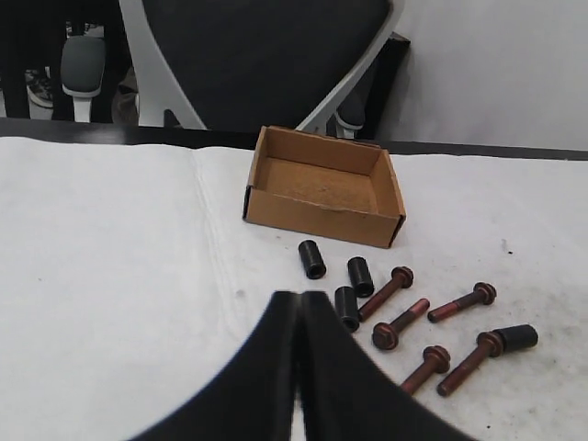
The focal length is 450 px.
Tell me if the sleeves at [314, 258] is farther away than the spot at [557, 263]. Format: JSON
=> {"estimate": false}
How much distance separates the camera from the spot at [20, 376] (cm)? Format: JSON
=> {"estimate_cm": 26.5}
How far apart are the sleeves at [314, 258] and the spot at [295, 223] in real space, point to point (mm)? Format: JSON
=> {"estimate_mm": 57}
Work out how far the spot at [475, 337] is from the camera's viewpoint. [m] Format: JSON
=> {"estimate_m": 0.368}
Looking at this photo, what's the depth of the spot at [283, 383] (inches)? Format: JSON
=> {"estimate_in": 2.9}
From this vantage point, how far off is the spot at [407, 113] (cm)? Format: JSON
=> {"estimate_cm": 155.4}
